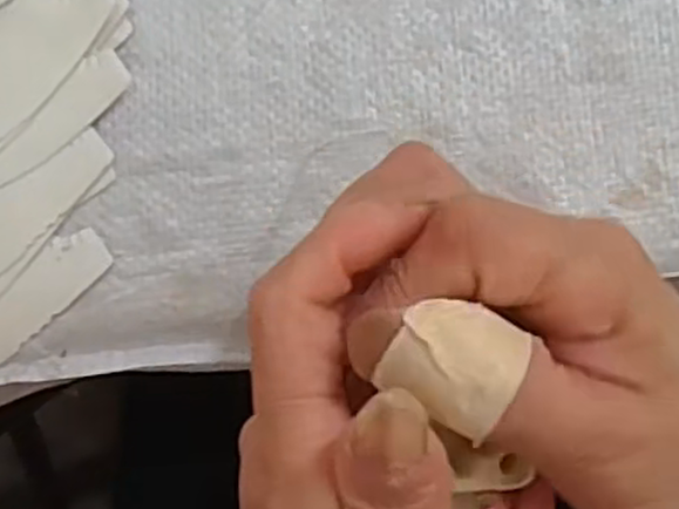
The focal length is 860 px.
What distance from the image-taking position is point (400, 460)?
6.16 inches

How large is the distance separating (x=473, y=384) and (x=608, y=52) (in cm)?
15.2

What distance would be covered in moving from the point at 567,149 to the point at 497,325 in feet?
0.386

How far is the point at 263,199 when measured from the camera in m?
0.269

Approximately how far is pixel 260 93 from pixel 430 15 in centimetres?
6.0

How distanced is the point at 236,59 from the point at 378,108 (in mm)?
48

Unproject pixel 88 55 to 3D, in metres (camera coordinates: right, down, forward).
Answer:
(-0.080, -0.064, 0.267)

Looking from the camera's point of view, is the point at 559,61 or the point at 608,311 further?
the point at 559,61

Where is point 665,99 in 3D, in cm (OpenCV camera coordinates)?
(10.0, -4.8, 27.4)

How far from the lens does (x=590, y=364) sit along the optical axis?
0.178 metres

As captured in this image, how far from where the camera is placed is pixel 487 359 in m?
0.165

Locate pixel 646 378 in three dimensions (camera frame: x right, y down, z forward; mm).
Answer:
(60, 24, 177)

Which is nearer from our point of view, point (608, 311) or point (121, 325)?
point (608, 311)

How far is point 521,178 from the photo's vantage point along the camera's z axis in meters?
0.271

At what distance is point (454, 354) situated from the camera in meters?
0.164

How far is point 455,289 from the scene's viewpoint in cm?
17.4

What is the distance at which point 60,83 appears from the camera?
0.874 feet

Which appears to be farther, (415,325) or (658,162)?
(658,162)

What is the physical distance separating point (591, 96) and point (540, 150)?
2.4 centimetres

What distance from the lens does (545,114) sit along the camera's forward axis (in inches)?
10.73
